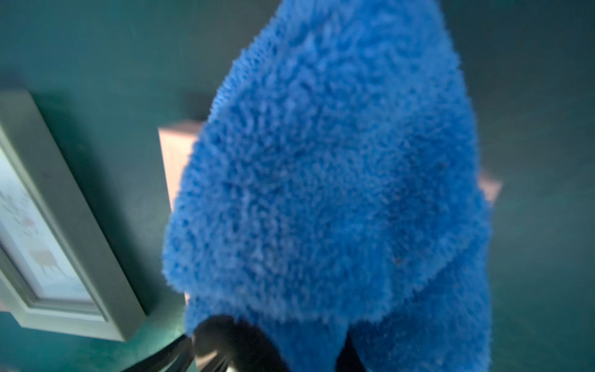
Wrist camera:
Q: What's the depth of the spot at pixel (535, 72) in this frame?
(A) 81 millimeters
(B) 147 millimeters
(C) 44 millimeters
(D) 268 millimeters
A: (A)
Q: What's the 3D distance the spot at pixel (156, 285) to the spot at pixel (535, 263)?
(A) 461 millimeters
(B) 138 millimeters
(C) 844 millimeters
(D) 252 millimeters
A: (D)
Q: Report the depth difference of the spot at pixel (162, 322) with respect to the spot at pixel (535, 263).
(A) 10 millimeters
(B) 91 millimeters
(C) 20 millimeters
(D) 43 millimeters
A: (B)
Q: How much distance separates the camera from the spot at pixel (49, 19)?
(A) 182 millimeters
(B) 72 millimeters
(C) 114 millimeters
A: (C)
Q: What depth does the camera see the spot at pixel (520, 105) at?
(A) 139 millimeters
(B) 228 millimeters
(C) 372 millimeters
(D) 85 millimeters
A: (D)
